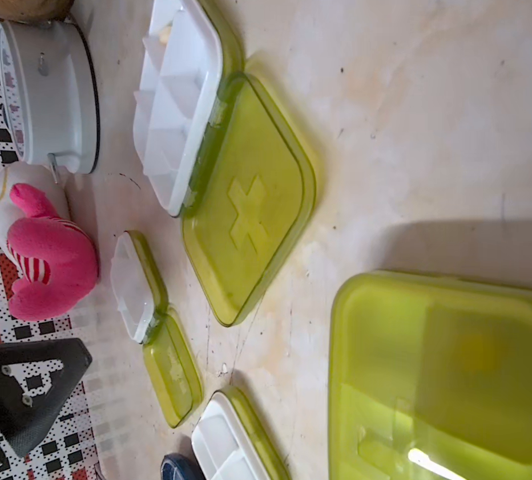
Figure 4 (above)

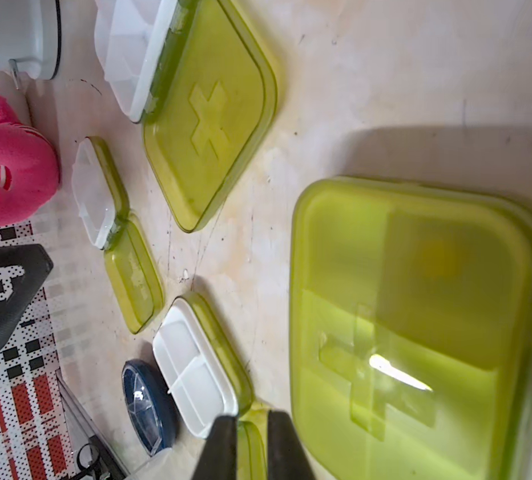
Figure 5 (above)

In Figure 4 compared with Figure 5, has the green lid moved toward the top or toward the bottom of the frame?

Toward the bottom.

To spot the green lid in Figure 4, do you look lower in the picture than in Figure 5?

Yes.

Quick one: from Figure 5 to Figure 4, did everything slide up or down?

Down.

